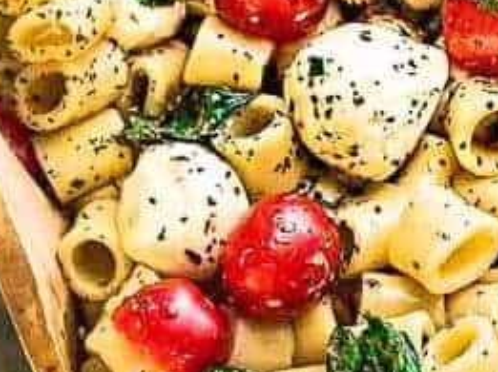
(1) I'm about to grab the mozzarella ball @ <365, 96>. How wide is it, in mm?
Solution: 28 millimetres.
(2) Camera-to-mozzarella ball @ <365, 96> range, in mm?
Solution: 616 millimetres.
